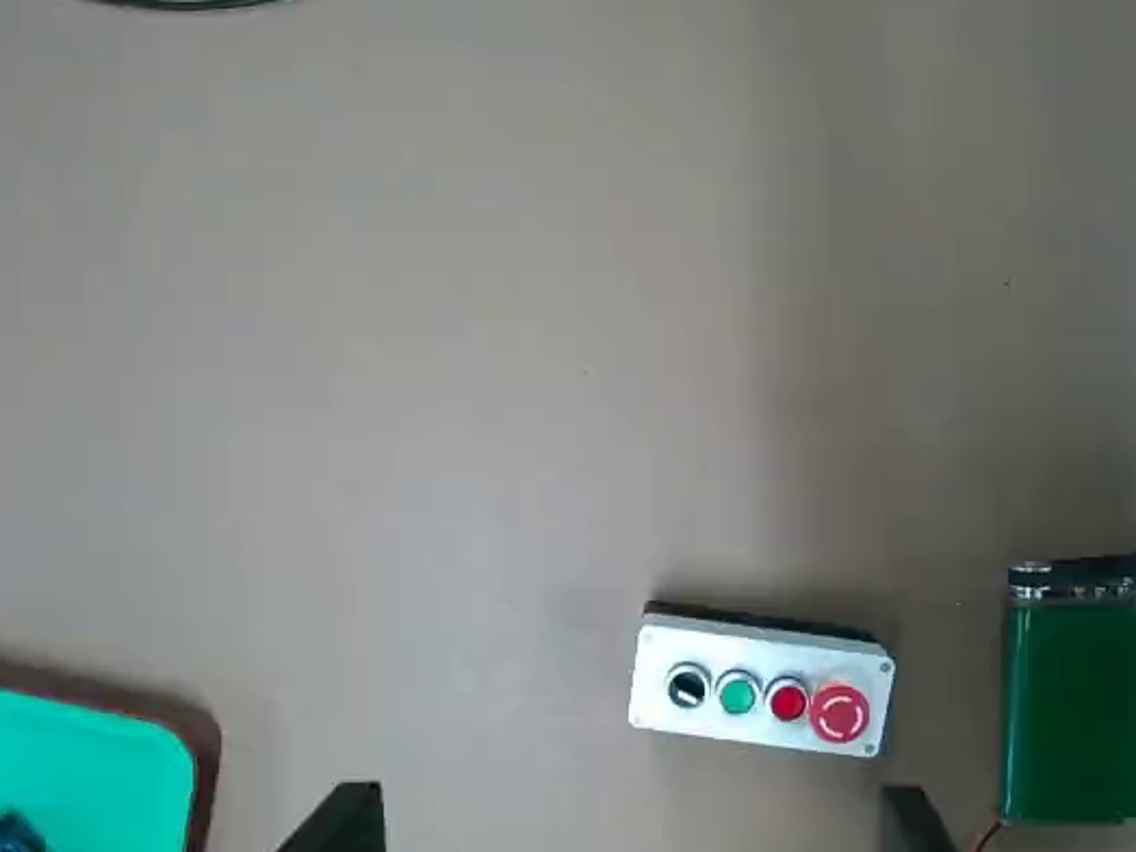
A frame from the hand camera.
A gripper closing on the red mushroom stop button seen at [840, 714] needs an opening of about 1.5 inches.
